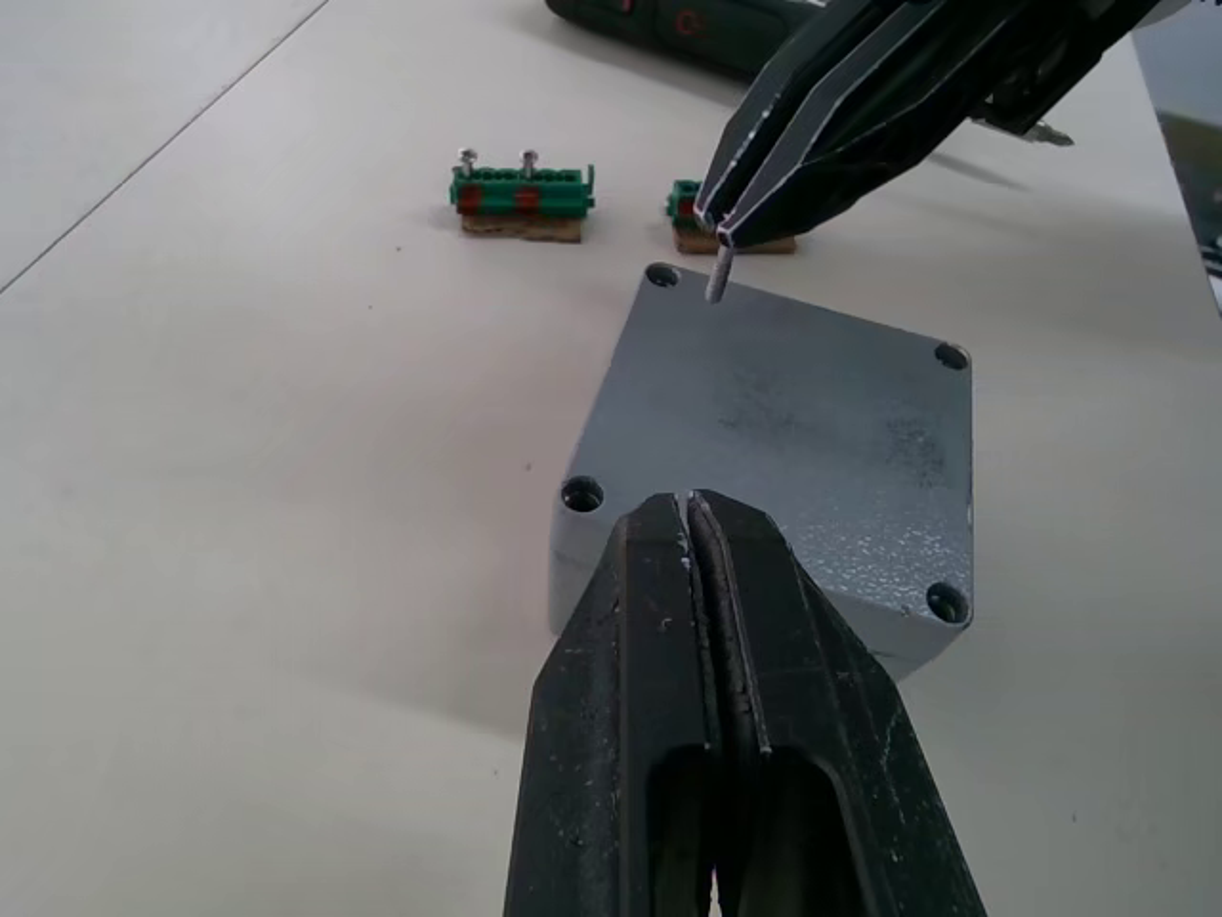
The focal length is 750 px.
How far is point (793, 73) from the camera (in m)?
0.137
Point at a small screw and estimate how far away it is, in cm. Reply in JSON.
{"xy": [716, 283], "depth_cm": 15.6}
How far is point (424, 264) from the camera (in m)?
0.240
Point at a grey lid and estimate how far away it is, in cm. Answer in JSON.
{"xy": [802, 432], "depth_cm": 14.5}
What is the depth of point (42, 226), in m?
0.233
